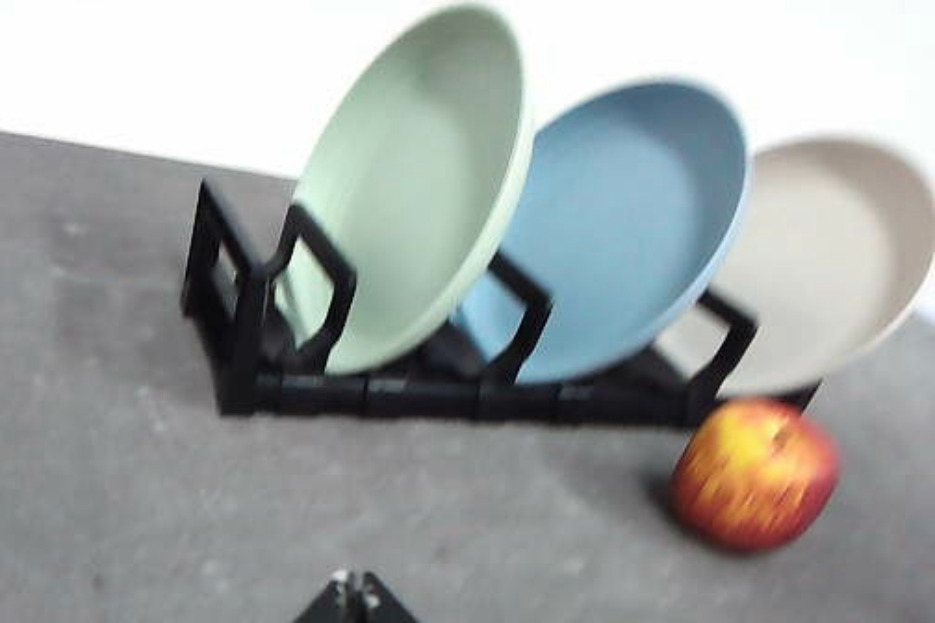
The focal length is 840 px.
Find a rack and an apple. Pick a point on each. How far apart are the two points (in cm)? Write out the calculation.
Rack: at (264, 373), depth ≈ 42.3 cm
Apple: at (755, 475), depth ≈ 39.6 cm
Offset in the image plane ≈ 23.9 cm
Depth offset = 42.3 - 39.6 = 2.7 cm
Distance = √(offset in the image plane² + depth offset²) = √(23.9² + 2.7²) = 24.1 cm
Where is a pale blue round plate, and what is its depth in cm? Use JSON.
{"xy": [624, 225], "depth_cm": 49.7}
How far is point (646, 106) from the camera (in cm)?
51.0
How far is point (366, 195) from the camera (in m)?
0.497
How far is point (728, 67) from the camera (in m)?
0.893
